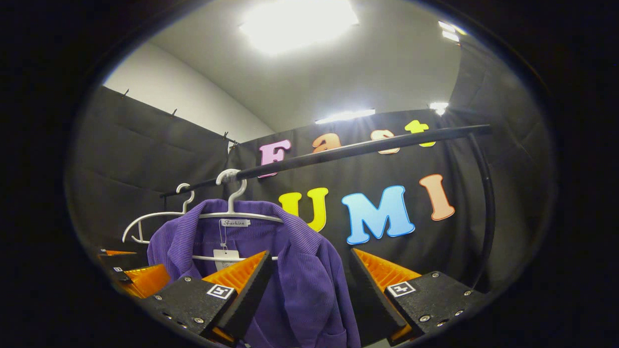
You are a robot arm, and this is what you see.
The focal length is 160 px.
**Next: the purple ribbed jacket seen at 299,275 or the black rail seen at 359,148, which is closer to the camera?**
The black rail

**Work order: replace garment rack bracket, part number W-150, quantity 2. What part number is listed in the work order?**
The part number listed is W-150.

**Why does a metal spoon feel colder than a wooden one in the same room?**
Metal conducts heat away from your hand faster than wood does.

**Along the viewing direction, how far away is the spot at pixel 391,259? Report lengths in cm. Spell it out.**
Sixty-two centimetres

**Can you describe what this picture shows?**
A fisheye view past two black and orange gripper fingers shows a purple garment on a white hanger on a dark rail, with colorful letters on a black backdrop behind it.

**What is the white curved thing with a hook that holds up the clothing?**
A clothes hanger

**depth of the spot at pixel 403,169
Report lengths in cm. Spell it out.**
Eighty-two centimetres

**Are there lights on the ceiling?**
Yes, there are bright lights on the ceiling.

